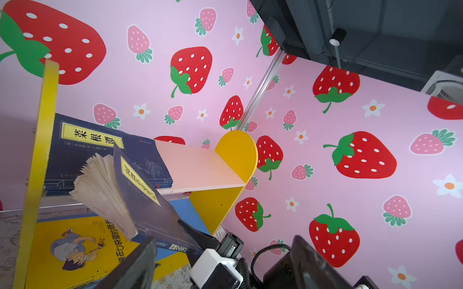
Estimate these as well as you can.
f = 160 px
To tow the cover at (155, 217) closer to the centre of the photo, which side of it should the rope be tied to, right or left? Right.
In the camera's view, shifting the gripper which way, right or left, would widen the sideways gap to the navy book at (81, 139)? Right.
